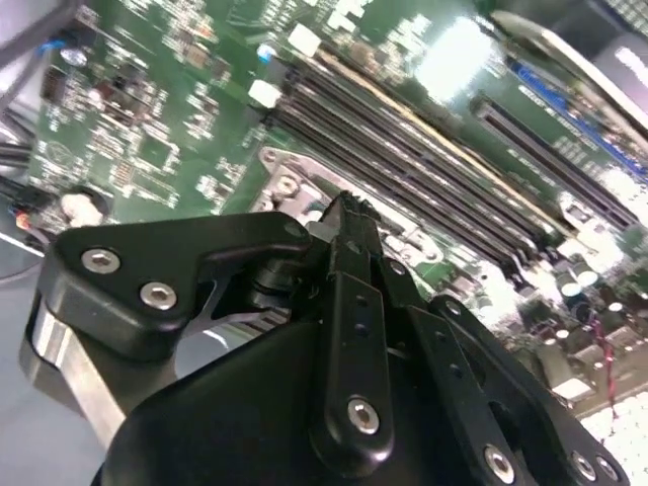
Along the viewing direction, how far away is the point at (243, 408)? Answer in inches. It's roughly 2.5 inches from the lens.
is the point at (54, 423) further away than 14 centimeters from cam Yep.
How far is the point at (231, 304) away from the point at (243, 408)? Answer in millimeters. Approximately 44 millimeters.
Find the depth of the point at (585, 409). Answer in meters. Depth: 0.214 meters.
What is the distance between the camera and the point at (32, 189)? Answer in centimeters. 19.9 centimeters.
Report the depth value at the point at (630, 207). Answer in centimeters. It's about 17.8 centimeters away.
